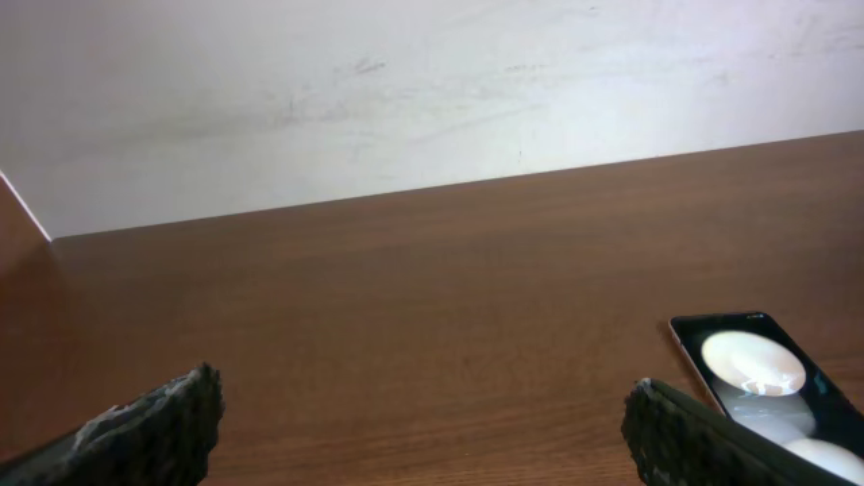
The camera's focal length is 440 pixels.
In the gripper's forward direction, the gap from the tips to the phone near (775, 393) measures 13.0 cm.
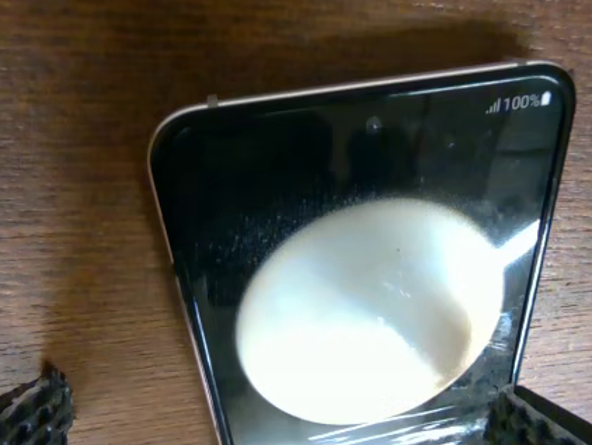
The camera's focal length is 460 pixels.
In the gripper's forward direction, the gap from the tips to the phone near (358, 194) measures 0.7 cm.
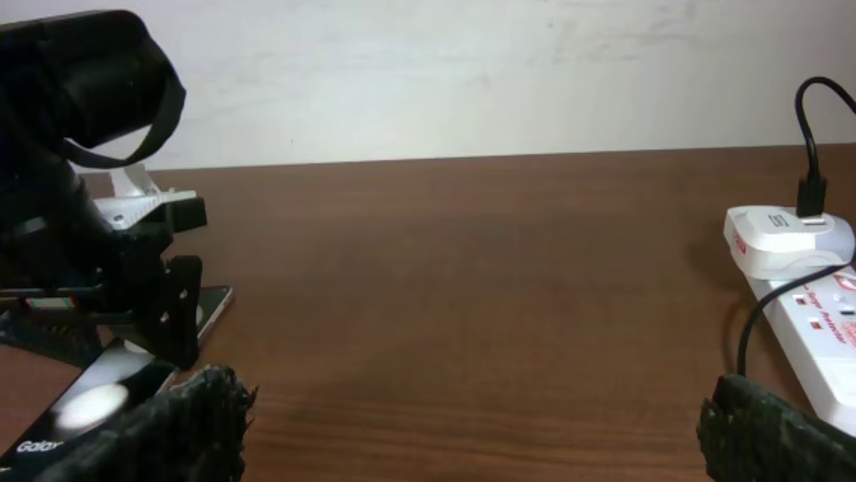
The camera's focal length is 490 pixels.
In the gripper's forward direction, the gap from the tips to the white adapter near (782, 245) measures 21.0 cm.
